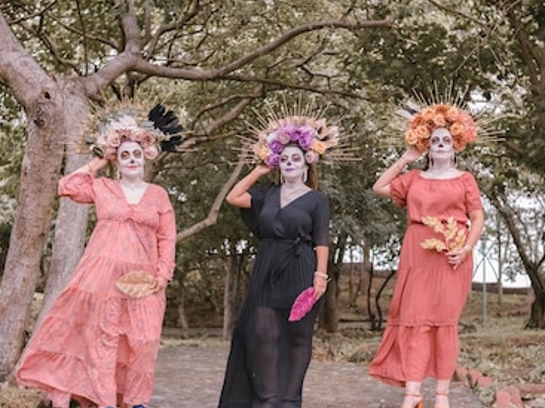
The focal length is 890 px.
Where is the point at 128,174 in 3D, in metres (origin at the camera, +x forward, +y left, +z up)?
(6.02, 0.97, 0.20)

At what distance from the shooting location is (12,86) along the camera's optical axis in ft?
26.6

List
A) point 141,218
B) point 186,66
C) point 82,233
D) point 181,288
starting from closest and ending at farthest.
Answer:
1. point 141,218
2. point 82,233
3. point 186,66
4. point 181,288

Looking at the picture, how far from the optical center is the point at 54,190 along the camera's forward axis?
8105 mm

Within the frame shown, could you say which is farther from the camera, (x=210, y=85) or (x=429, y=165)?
(x=210, y=85)

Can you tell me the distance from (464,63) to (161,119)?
5947mm

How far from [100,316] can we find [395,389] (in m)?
3.09

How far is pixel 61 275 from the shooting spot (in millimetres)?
8760

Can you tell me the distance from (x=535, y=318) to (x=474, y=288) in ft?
44.3

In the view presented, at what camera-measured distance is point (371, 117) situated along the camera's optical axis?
14.1 m

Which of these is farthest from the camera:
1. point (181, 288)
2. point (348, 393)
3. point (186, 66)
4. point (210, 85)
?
point (181, 288)

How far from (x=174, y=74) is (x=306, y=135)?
12.8 ft

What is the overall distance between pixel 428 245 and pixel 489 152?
898 centimetres

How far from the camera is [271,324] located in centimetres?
609

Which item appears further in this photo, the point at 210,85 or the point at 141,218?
the point at 210,85

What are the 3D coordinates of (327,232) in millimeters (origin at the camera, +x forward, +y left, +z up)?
(6225, -386, -199)

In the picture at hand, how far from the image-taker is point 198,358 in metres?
11.2

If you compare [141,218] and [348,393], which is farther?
[348,393]

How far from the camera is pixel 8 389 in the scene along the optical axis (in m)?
7.21

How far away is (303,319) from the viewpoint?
6.08 meters

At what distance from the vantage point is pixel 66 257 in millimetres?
8796

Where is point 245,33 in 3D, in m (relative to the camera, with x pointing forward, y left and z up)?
(12.56, 0.37, 2.39)

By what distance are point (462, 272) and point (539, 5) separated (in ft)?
21.5
